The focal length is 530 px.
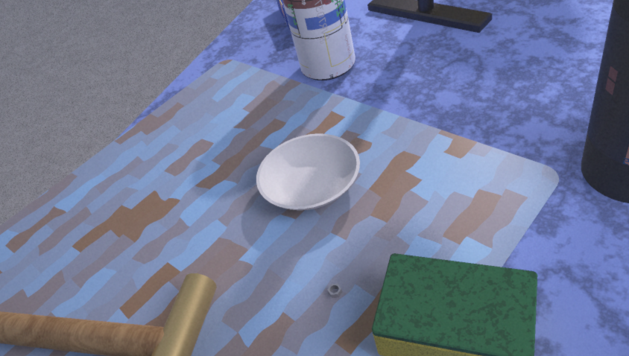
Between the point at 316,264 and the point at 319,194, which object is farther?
the point at 319,194

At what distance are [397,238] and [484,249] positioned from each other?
0.068 metres

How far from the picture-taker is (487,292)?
34.7 cm

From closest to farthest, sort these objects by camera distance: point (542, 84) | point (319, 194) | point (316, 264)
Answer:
point (316, 264) < point (319, 194) < point (542, 84)

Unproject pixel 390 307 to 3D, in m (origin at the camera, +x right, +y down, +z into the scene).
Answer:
(0.051, 0.086, 0.355)

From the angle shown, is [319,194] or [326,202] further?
[319,194]

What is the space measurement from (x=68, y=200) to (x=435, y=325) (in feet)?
1.338

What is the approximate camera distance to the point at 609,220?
0.407 meters

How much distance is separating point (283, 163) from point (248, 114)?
0.113 m

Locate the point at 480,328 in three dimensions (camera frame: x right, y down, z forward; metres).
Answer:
(0.104, 0.094, 0.331)

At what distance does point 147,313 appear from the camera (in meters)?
0.436

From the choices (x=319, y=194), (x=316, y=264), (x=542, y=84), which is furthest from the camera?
(x=542, y=84)

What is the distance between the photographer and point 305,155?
0.519 m

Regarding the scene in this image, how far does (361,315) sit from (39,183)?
81.89 inches

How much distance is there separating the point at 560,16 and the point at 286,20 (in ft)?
1.105

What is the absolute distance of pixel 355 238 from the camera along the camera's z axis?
44.5 centimetres

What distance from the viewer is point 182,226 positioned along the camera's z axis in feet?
1.631

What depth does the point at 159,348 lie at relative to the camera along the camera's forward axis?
0.379 meters

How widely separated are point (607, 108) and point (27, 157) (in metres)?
2.385

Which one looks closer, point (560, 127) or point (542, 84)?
point (560, 127)

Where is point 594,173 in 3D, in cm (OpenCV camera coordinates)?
(22.2, -0.4, 42.2)

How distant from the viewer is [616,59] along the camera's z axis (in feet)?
1.152

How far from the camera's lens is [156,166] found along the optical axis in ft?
1.867
